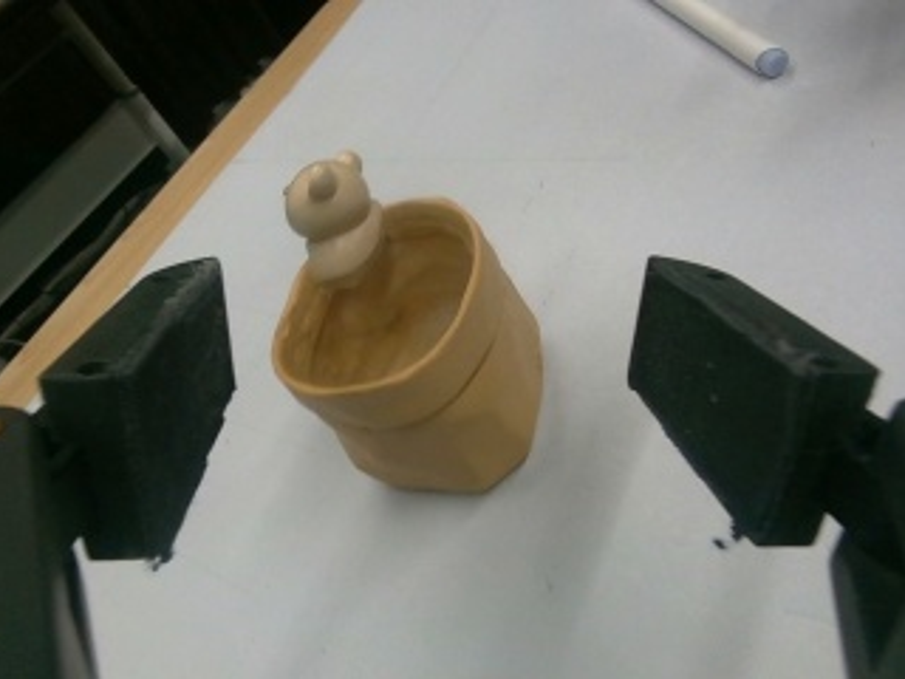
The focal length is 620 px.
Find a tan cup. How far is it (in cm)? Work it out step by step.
Location: (434, 422)
Edge pixels: (334, 426), (514, 290)
Size in the image = sqrt((514 - 334)^2 + (426 - 290)^2) = 226 px
Actual size: about 7.1 cm
Distance from the camera = focal length * actual size / size in the image = 620 * 7.1 / 226 = 19.5 cm
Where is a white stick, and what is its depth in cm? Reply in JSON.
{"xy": [745, 46], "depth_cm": 28.6}
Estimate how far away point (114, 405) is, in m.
0.074
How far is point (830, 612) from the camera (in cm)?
15.8
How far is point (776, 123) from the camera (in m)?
0.265
